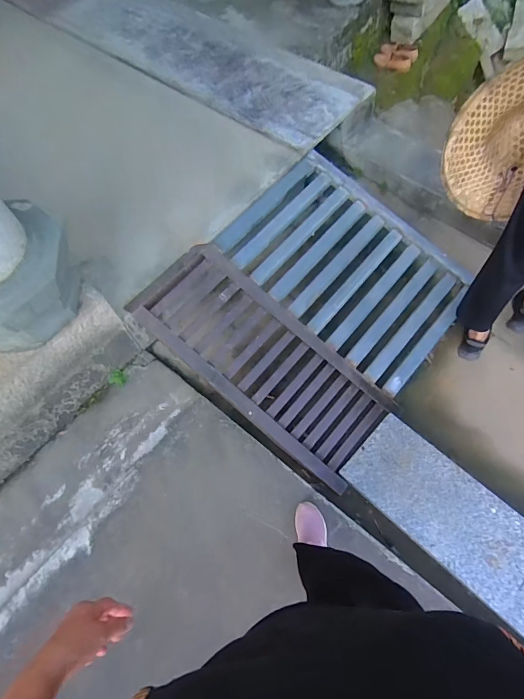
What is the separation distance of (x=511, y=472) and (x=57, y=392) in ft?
5.502

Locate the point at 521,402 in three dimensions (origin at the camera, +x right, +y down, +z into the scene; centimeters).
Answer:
(102.0, 21.4, 146.3)

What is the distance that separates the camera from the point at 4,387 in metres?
1.203

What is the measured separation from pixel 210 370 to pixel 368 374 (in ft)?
2.001

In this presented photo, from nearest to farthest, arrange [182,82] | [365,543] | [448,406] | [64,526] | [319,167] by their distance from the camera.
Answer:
[365,543] → [64,526] → [448,406] → [319,167] → [182,82]

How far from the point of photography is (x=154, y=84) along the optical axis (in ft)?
6.797

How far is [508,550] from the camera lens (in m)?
1.186

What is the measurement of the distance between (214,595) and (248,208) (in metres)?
1.480

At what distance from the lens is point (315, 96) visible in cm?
194.6

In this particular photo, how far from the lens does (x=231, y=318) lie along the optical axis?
1547 mm

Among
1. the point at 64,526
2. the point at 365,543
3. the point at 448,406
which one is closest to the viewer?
the point at 365,543

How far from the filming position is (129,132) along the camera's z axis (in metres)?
1.930

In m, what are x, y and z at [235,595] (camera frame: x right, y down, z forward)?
(-0.085, 0.784, 1.156)

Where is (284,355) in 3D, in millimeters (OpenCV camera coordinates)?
(89, 30, 1524)

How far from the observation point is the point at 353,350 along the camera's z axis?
60.01 inches

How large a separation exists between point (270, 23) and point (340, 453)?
7.643 ft

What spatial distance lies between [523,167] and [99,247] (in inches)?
59.26

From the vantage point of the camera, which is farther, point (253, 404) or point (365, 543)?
point (253, 404)

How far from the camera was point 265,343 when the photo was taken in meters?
1.527

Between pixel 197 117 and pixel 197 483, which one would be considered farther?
pixel 197 117

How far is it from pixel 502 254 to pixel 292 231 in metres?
0.855

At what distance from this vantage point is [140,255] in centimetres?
159.1

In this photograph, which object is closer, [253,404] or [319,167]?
[253,404]
